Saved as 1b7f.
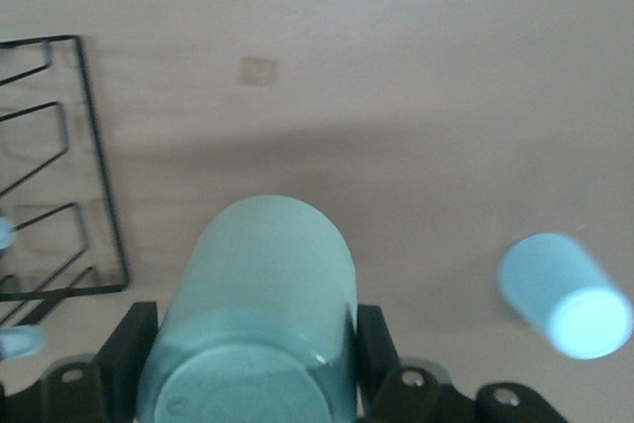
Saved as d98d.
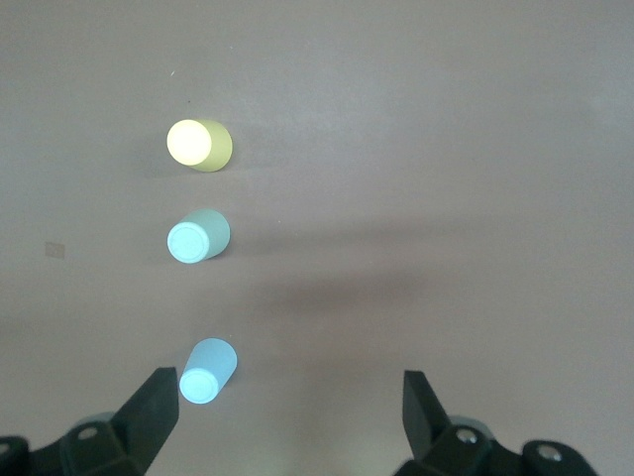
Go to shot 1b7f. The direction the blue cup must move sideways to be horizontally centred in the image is left.
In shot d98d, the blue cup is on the left.
